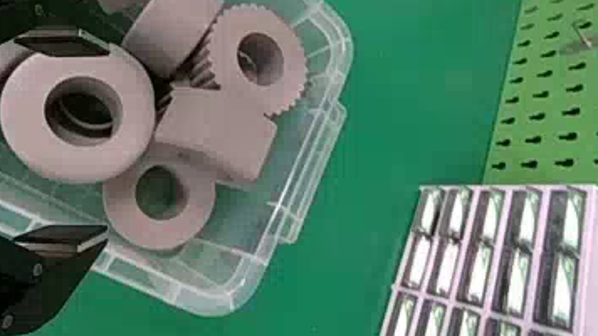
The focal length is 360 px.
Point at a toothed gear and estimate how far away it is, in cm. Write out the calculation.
Location: (249, 57)
Endpoints: (205, 37), (305, 76)
Apparent span = √((305 − 205)² + (76 − 37)²) = 107 px
Real span ≈ 10.3 cm
Distance = focal length × real span / apparent span = 360 × 10.3 / 107 = 34.7 cm
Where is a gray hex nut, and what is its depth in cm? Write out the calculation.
Location: (215, 126)
Endpoints: (164, 114), (266, 154)
Apparent span = √((266 − 164)² + (154 − 114)²) = 110 px
Real span ≈ 8.4 cm
Distance = focal length × real span / apparent span = 360 × 8.4 / 110 = 27.5 cm
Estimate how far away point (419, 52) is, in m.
0.625
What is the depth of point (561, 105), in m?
0.632
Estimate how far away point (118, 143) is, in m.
0.260
